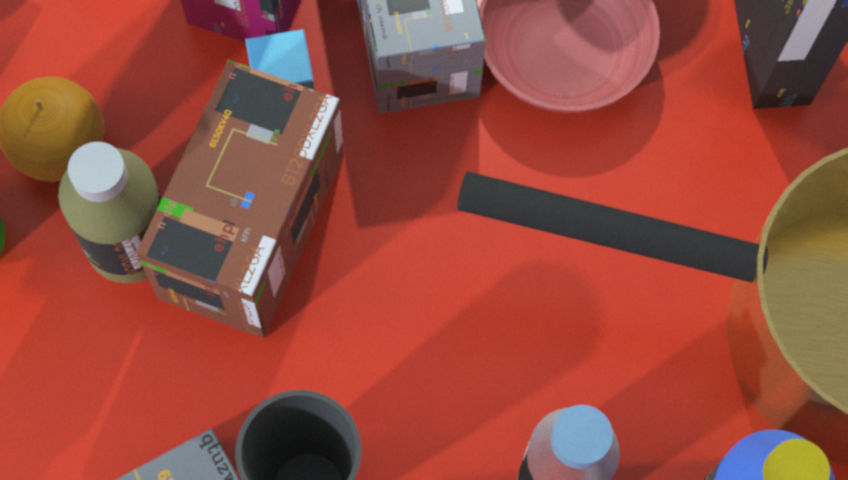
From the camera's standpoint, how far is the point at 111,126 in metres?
0.970

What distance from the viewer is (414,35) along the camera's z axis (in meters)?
0.909

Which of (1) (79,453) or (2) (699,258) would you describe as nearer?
(2) (699,258)

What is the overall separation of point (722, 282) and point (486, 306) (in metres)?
0.145

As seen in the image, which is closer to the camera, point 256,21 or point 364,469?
point 364,469

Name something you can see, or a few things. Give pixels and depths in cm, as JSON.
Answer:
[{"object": "bowl", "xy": [570, 49], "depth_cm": 99.0}]

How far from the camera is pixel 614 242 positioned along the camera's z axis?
0.838 m

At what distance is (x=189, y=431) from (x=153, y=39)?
259mm

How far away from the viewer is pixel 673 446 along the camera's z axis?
0.905 m

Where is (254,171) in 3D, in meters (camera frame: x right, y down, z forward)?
(-0.096, -0.039, 0.870)

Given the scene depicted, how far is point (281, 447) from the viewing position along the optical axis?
0.869 m

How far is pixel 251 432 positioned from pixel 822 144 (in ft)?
1.352

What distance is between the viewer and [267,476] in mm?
868

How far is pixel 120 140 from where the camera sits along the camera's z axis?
96.6 cm

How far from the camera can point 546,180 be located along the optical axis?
0.962 metres

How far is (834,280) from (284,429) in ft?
1.140

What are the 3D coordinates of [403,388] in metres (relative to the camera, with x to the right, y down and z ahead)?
(-0.012, 0.088, 0.914)

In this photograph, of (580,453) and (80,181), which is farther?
(80,181)
